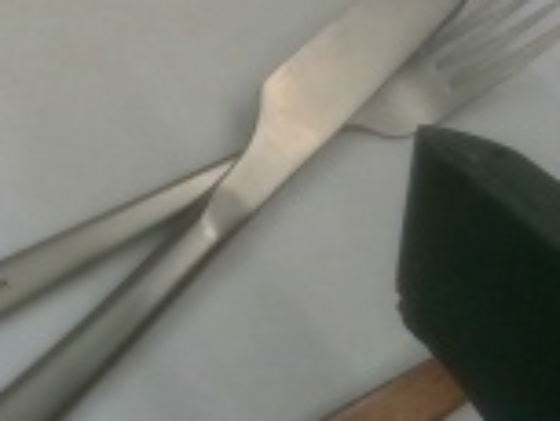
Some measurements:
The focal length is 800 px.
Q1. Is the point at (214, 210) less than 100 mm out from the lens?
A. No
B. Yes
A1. A.

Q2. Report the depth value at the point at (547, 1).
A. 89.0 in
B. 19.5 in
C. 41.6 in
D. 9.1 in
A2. D.

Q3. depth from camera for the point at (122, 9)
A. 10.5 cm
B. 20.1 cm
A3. B.

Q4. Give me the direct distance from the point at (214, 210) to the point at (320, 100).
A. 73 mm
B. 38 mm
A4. B.

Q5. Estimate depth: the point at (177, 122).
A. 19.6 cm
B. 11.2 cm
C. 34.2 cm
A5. A.

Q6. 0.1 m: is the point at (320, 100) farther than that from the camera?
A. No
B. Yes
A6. B.

